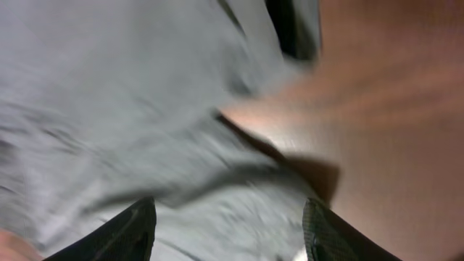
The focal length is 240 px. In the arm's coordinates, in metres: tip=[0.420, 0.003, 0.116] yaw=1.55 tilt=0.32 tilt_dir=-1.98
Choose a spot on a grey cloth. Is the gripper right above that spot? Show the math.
Grey cloth: at (121, 68)
Going straight down, the gripper lands at: (273, 127)
Error right in the picture: about -0.159 m
Error up in the picture: about 0.048 m
Picture right, in the arm's axes = (cos(yaw), sin(yaw)) = (cos(1.55), sin(1.55)) = (0.021, 1.000)
Picture up, in the arm's axes = (-sin(yaw), cos(yaw)) = (-1.000, 0.021)
Move = error right * picture right + error up * picture up = -0.159 * (0.021, 1.000) + 0.048 * (-1.000, 0.021) = (-0.051, -0.158) m
Target = tip + move = (0.420, 0.003) + (-0.051, -0.158) = (0.369, -0.155) m
Length of the move = sqrt((-0.051)^2 + (-0.158)^2) = 0.166 m
Lined up (within 0.02 m)? 0.166 >= 0.02, so no
